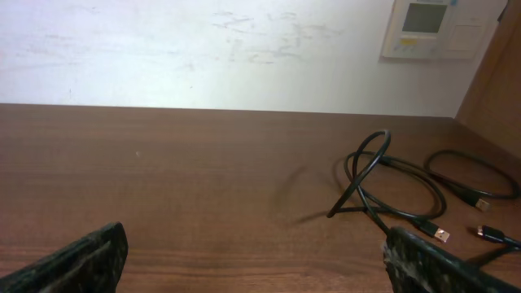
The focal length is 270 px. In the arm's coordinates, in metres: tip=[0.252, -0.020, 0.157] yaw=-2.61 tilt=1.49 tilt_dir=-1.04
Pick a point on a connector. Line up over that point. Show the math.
Connector: pixel (426, 226)
Spot straight below the gripper: below the picture
Error right in the picture ≈ 0.217 m
Error up in the picture ≈ 0.174 m
Picture right, in the arm's axes = (cos(yaw), sin(yaw)) = (cos(-2.61), sin(-2.61)) = (-0.862, -0.507)
Picture up, in the arm's axes = (-sin(yaw), cos(yaw)) = (0.507, -0.862)
Move = error right × picture right + error up × picture up = 0.217 × (-0.862, -0.507) + 0.174 × (0.507, -0.862) = (-0.099, -0.260) m
New position = tip + move = (0.252, -0.020) + (-0.099, -0.260) = (0.153, -0.280) m
Distance to move = √((-0.099)² + (-0.260)²) = 0.278 m
Lined up before moving (within 0.02 m)? 0.278 ≥ 0.02, so no
